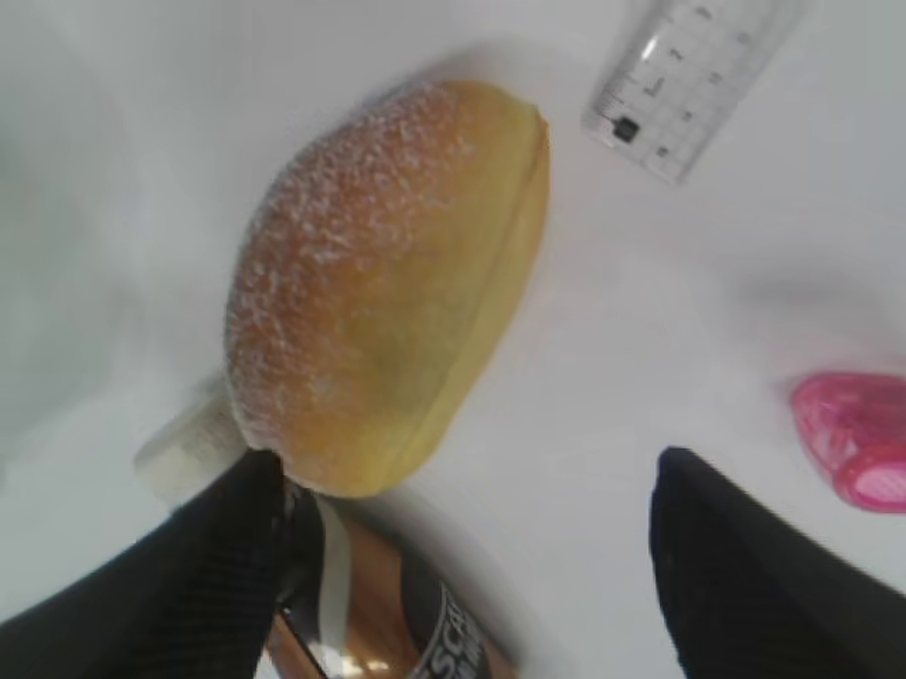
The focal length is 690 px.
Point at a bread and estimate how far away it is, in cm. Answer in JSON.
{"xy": [384, 283], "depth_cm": 13.8}
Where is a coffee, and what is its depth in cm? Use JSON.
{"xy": [384, 610], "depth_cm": 21.1}
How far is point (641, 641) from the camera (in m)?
0.25
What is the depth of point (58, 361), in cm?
24.2
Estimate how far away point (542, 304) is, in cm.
19.8
